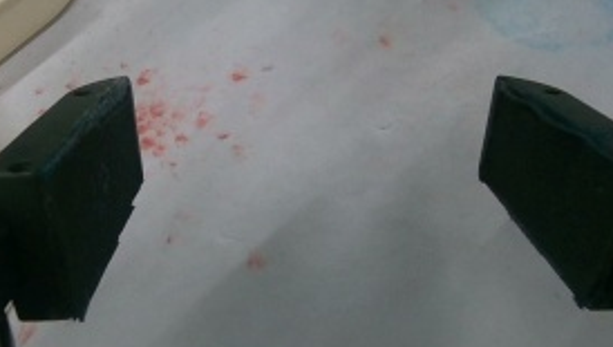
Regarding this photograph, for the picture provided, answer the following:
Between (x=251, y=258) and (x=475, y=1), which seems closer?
(x=251, y=258)

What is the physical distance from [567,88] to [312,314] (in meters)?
0.088

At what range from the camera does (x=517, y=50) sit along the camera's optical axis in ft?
0.446

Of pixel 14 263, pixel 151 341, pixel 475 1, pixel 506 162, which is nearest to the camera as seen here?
pixel 14 263

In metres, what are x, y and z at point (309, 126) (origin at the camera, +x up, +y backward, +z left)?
(0.013, -0.137, -0.001)

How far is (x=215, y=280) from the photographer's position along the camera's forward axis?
0.122 meters

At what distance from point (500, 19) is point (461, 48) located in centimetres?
1.5

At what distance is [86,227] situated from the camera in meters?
0.080

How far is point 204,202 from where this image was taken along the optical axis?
132 mm

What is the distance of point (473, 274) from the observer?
0.113 meters

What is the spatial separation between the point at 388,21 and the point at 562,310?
9.1 cm

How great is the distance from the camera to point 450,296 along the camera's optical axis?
112 millimetres

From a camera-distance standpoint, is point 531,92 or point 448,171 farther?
point 448,171

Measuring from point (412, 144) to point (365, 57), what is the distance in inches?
1.26

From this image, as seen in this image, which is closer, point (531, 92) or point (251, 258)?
point (531, 92)

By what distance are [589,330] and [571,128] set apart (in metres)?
0.050

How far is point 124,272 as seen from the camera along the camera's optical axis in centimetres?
12.7

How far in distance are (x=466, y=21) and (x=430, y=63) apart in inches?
0.73

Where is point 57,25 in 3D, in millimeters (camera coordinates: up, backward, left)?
(55, -172, 92)

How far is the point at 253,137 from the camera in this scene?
0.452ft

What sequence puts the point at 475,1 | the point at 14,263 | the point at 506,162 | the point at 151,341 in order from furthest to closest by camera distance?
the point at 475,1 → the point at 151,341 → the point at 506,162 → the point at 14,263

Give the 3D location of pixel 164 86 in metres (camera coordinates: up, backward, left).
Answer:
(0.028, -0.152, 0.045)

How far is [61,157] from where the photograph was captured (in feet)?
0.238
